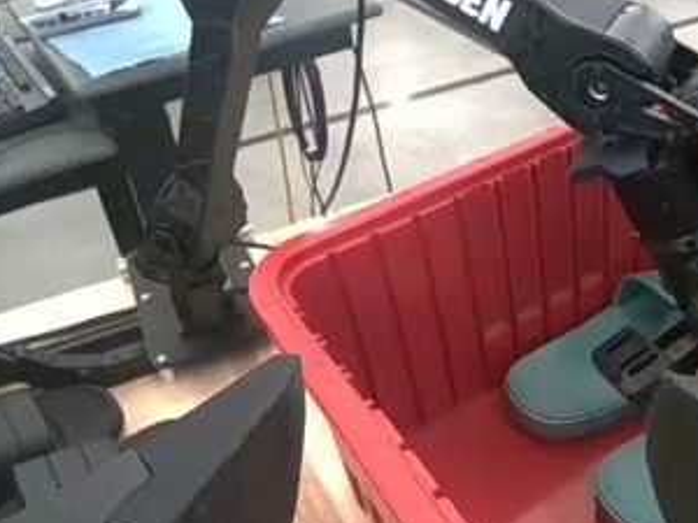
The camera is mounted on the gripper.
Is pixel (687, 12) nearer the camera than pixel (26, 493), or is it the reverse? pixel (26, 493)
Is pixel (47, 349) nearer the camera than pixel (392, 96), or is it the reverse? pixel (47, 349)
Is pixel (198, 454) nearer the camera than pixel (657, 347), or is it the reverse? pixel (198, 454)
